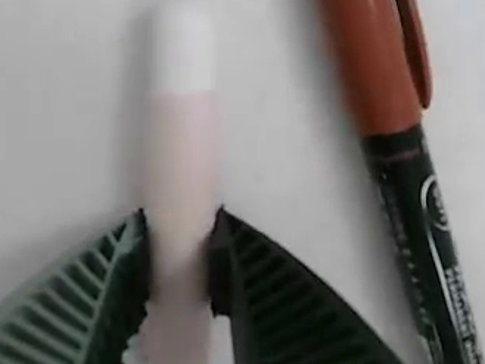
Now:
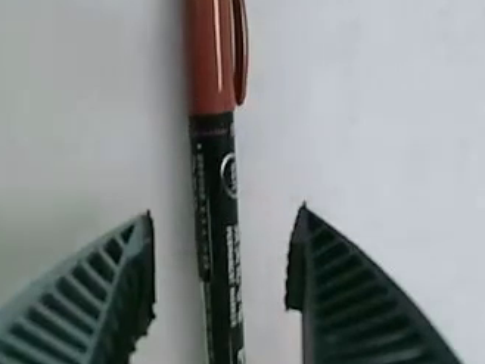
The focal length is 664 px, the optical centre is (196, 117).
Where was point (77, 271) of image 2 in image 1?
on the gripper
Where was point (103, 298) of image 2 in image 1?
on the gripper
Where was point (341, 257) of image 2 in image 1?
on the gripper
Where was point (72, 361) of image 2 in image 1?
on the gripper
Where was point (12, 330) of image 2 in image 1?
on the gripper
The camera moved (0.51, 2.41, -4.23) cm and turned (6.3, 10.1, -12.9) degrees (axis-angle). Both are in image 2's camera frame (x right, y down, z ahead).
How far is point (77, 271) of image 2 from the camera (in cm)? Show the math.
Same point in image 1: it moves with the camera, so can't triangulate
Estimated depth ≈ 11.3 cm
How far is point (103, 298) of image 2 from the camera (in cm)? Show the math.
Same point in image 1: it moves with the camera, so can't triangulate
Estimated depth ≈ 10.8 cm
